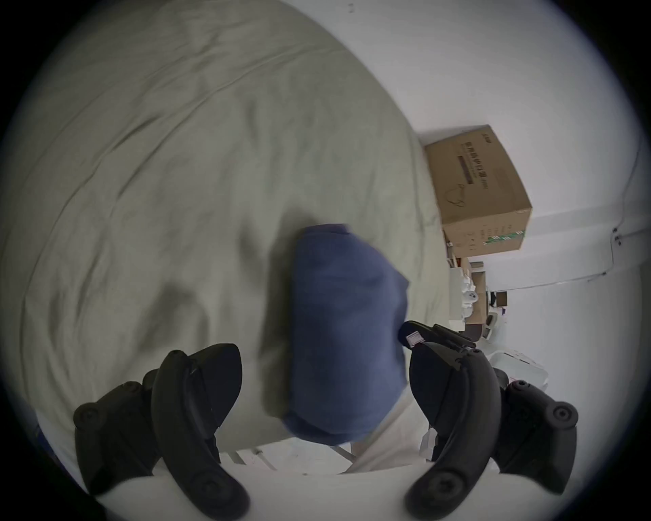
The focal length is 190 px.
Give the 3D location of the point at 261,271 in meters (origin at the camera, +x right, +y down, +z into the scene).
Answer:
(-0.051, 0.008, 0.150)

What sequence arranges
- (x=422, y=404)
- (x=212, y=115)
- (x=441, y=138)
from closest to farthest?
(x=422, y=404)
(x=212, y=115)
(x=441, y=138)

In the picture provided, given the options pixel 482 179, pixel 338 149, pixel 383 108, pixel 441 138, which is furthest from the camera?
pixel 441 138

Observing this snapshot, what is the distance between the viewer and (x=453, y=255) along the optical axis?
1.062 m

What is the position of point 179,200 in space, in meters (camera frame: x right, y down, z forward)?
(-0.102, -0.043, 0.106)

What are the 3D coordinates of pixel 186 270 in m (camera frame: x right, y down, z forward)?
(-0.092, 0.006, 0.107)

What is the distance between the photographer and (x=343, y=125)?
28.1 cm

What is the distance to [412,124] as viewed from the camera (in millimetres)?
875

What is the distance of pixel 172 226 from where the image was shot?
102mm

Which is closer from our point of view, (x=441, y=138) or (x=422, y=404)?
(x=422, y=404)

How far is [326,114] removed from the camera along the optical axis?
0.250 m

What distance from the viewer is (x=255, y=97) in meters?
0.158

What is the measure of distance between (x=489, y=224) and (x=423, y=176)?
0.441 metres

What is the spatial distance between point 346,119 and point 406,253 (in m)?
0.290

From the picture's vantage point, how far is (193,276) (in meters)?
0.109

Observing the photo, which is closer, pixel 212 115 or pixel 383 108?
pixel 212 115

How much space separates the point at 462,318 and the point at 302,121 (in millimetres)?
948

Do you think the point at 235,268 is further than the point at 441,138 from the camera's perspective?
No

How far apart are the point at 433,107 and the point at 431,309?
105.0 cm

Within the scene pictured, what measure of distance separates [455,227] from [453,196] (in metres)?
0.164

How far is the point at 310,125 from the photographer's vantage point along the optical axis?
0.218m

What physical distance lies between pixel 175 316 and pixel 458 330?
3.787 ft

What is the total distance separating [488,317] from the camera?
1.819 meters
